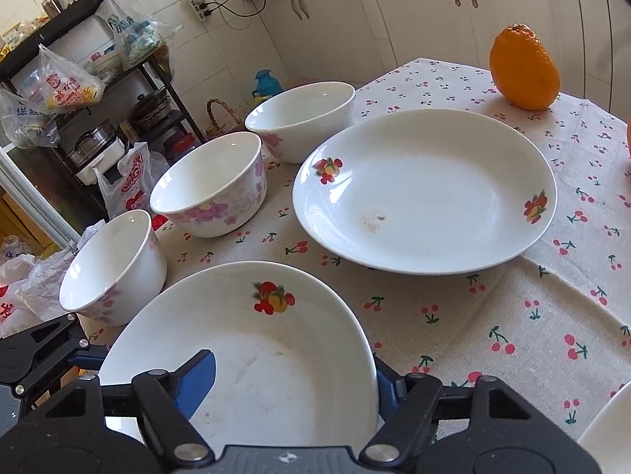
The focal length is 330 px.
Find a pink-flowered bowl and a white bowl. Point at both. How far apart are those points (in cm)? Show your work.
Pink-flowered bowl: at (232, 164), depth ≈ 29.0 cm
White bowl: at (326, 101), depth ≈ 29.2 cm
Offset across the image ≈ 11.7 cm
Depth offset = 29.2 − 29.0 = 0.2 cm
Distance = √(offset across the image² + depth offset²) = √(11.7² + 0.2²) = 11.7 cm
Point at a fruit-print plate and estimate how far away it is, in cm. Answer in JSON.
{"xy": [294, 380], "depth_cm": 15.2}
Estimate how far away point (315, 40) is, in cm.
123.7
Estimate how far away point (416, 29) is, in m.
0.799
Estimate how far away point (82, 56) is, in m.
1.026
